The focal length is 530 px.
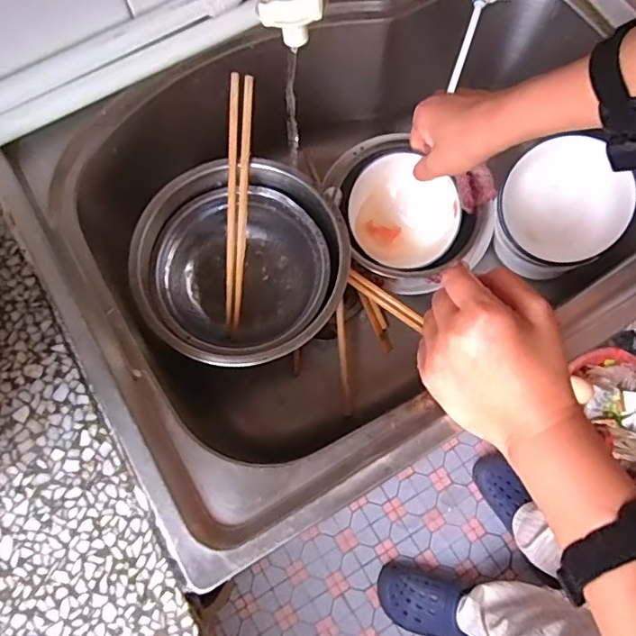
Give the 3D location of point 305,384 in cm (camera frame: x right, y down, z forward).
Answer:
(-1.3, 7.3, 58.9)

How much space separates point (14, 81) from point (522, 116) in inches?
15.92

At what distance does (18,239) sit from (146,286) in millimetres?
104

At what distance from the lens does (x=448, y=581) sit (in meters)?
1.075

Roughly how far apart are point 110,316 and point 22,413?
9.3 centimetres

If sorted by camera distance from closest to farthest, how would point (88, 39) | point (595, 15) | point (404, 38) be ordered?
point (88, 39) < point (595, 15) < point (404, 38)

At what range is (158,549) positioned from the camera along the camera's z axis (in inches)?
14.49

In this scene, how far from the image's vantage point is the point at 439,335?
359 mm

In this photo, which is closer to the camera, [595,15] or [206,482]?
[206,482]

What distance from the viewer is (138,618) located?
35.6 centimetres

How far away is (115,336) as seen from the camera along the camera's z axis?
0.414 meters

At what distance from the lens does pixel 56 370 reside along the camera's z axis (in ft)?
1.313

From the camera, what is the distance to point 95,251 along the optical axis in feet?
1.444

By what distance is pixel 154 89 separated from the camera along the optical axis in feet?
1.556

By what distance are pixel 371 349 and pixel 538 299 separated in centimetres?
24.8

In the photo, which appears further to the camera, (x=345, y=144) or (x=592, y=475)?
(x=345, y=144)

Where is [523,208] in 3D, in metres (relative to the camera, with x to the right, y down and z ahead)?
(0.219, -0.116, 0.568)

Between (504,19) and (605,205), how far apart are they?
0.217 metres

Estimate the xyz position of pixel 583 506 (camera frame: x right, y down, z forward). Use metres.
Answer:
(0.150, 0.107, 0.303)

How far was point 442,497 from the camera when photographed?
112.9 centimetres

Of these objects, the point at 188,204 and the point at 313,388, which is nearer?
the point at 188,204

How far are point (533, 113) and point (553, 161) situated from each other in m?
0.159

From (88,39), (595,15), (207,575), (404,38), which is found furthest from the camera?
(404,38)
